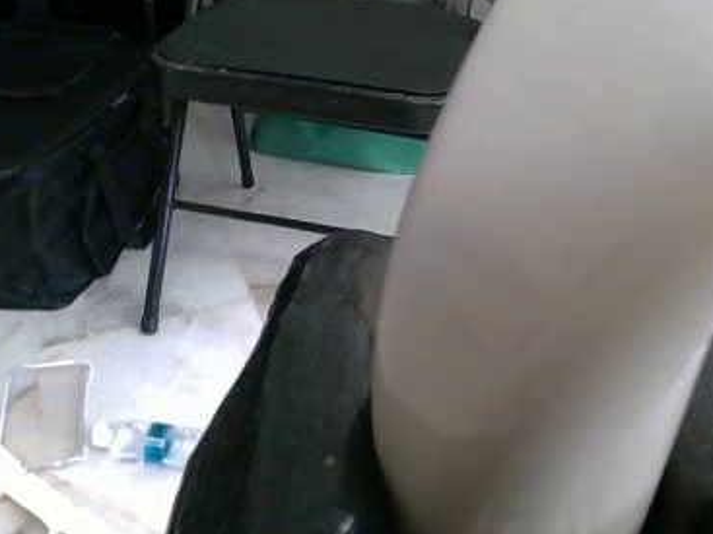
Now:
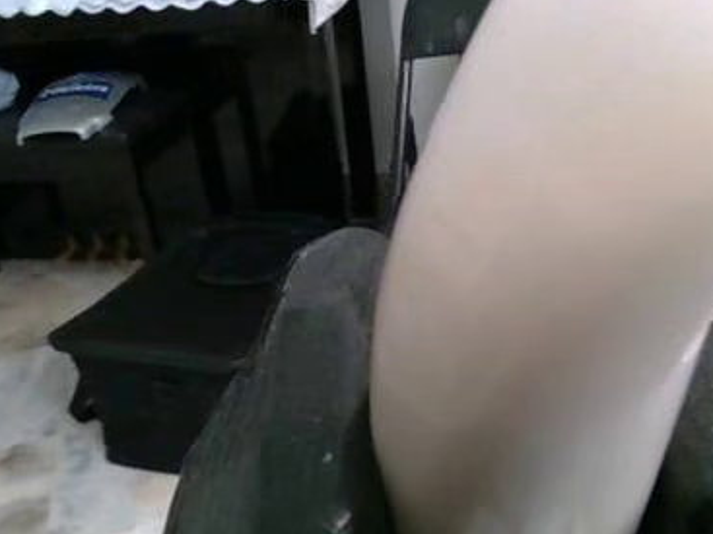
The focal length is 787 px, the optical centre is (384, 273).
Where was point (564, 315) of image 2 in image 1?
moved
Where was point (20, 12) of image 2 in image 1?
out of view
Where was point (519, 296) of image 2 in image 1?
moved
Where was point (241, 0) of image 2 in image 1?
out of view
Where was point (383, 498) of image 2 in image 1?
on the gripper
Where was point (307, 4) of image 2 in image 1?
out of view
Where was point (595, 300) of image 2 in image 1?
moved
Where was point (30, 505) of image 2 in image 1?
out of view
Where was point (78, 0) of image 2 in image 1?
out of view
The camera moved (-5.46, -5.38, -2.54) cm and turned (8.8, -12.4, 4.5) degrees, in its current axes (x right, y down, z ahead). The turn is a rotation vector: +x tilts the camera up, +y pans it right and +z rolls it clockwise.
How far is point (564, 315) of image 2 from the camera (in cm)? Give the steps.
Same point in image 1: it moved, so can't triangulate
Estimated depth ≈ 7.2 cm
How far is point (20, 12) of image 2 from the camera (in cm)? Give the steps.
Same point in image 1: out of view, so can't triangulate
Estimated depth ≈ 131.6 cm
